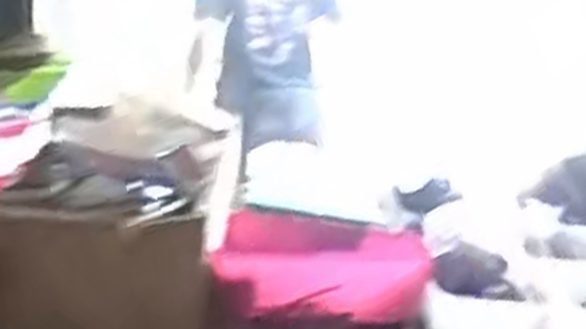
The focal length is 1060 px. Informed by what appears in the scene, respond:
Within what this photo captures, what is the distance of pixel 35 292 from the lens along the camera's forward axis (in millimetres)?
765

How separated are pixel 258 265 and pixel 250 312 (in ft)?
0.120

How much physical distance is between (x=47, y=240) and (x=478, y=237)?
14.68 inches

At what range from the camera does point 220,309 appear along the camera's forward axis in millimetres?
764

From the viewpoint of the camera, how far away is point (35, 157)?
3.233ft

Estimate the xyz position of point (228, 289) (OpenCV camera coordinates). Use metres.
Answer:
(-0.046, 0.090, 0.765)

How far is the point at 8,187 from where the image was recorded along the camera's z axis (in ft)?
3.013

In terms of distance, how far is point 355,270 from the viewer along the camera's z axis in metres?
0.799

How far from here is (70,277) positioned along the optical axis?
763 millimetres

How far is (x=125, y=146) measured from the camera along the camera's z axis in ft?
3.353

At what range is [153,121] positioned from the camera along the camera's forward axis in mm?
1072

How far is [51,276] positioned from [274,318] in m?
0.161

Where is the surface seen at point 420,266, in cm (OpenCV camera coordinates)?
(9.7, 7.7, 79.4)

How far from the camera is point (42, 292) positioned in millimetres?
767

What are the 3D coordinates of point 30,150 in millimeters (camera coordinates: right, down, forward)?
(-238, -12, 987)
